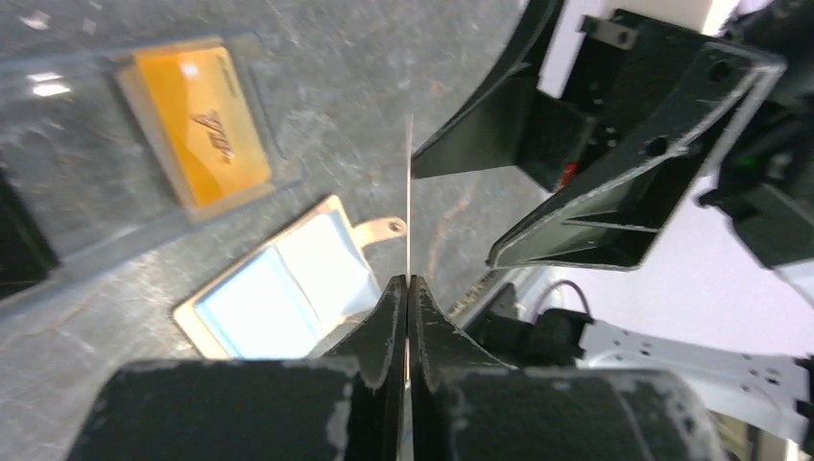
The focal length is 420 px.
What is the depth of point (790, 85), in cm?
20.6
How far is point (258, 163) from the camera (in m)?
0.280
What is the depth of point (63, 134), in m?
0.224
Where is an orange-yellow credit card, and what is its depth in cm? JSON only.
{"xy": [187, 76], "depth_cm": 24.1}
